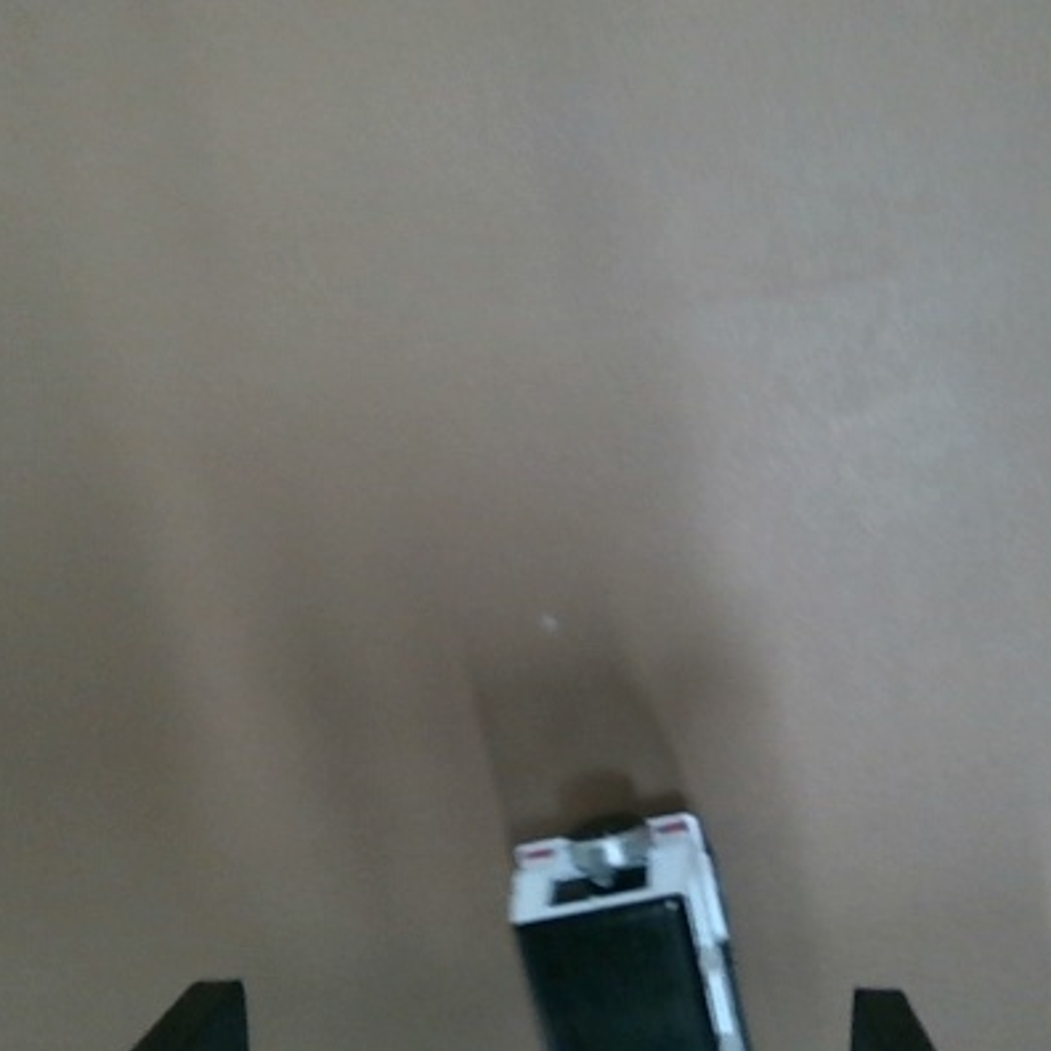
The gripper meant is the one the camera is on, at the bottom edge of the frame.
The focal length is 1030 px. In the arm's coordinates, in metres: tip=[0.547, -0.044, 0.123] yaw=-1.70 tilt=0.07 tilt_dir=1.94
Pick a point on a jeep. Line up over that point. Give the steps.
Jeep: at (643, 1049)
Where the gripper would land: (604, 823)
Gap right in the picture ≈ 0.009 m
Gap up in the picture ≈ -0.049 m
Picture right, in the arm's axes = (cos(yaw), sin(yaw)) = (cos(-1.70), sin(-1.70)) = (-0.129, -0.992)
Picture up, in the arm's axes = (-sin(yaw), cos(yaw)) = (0.992, -0.129)
Move = gap right × picture right + gap up × picture up = 0.009 × (-0.129, -0.992) + (-0.049) × (0.992, -0.129) = (-0.050, -0.003) m
New position = tip + move = (0.547, -0.044) + (-0.050, -0.003) = (0.497, -0.047) m
Distance to move = √((-0.050)² + (-0.003)²) = 0.050 m
Lined up before moving (within 0.02 m)? 0.050 ≥ 0.02, so no
